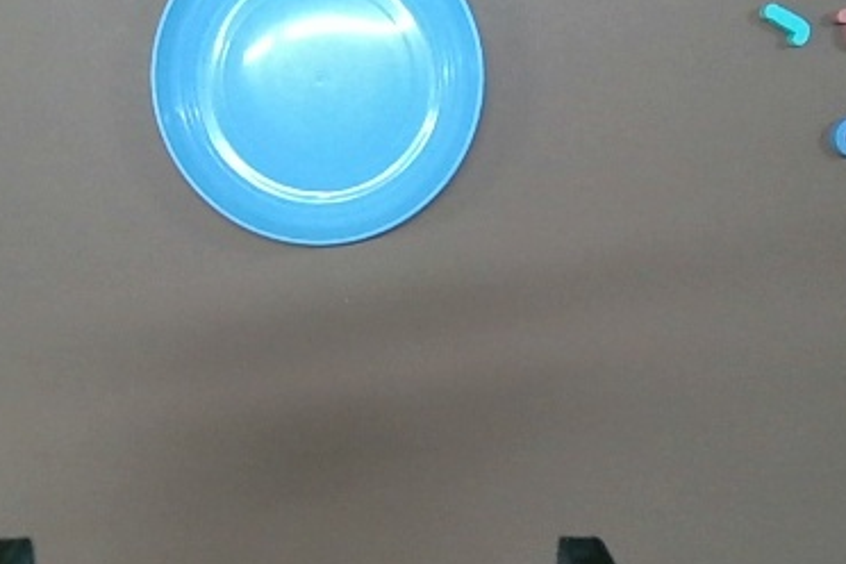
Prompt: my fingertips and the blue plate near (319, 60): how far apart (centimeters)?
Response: 40.8 centimetres

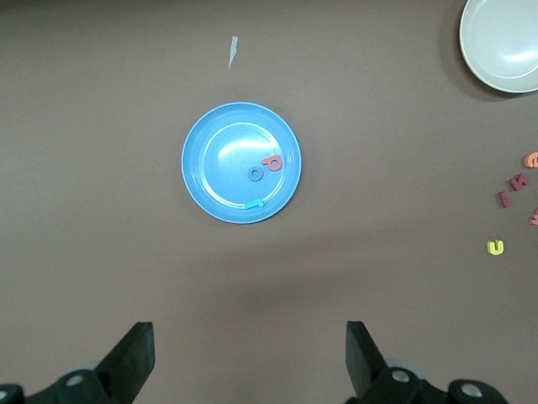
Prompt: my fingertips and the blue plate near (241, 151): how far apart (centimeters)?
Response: 41.7 centimetres

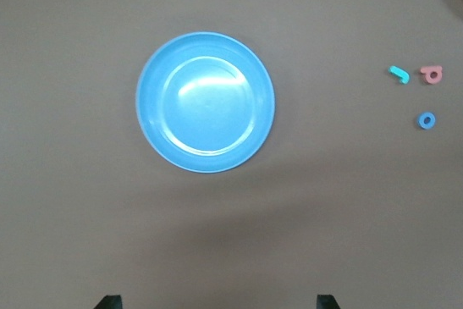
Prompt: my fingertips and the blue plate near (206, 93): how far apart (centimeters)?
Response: 37.2 centimetres

